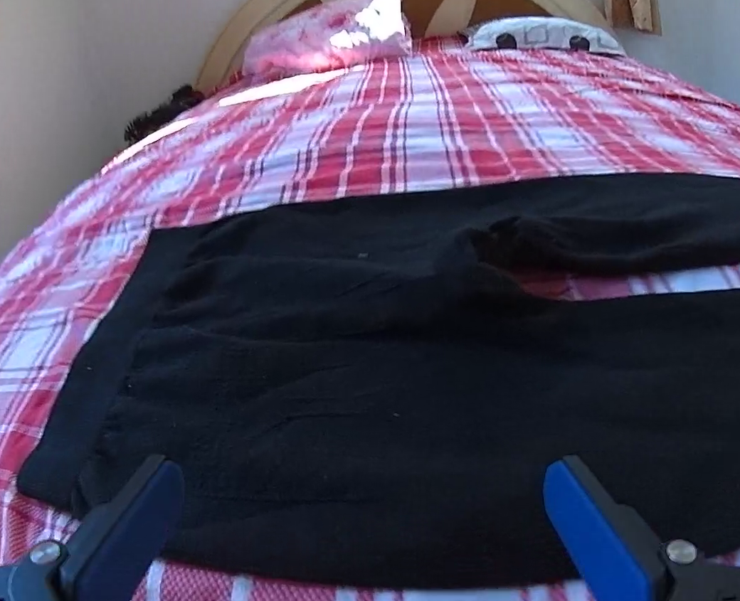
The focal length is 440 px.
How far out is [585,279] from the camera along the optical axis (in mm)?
229

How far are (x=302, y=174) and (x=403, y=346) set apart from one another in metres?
0.313

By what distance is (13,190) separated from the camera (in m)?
1.156

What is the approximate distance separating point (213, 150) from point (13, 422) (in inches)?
20.34

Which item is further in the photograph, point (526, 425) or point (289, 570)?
point (526, 425)

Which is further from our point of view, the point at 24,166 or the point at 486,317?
the point at 24,166

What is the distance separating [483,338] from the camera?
19.9cm

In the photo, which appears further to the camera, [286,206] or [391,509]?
[286,206]

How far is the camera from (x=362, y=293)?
0.772ft

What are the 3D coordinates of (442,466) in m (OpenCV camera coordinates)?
(0.028, 0.064, 0.159)

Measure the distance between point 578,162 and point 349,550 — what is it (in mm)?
417

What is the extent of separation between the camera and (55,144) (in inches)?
53.62

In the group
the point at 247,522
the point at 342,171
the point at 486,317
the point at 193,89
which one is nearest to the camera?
the point at 247,522

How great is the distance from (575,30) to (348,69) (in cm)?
85.3

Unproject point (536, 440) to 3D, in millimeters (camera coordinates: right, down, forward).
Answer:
(67, 55, 160)

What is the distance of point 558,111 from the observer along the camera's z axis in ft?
1.880

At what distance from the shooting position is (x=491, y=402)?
6.94 inches

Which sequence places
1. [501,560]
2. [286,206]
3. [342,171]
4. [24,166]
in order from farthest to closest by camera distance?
[24,166] → [342,171] → [286,206] → [501,560]

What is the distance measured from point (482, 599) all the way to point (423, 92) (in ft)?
2.673

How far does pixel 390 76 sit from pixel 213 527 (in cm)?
101.2

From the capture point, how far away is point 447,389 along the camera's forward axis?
7.25 inches

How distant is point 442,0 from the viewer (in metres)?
1.487

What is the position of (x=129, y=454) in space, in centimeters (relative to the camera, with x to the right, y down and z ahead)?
(-11.9, 7.4, 18.1)
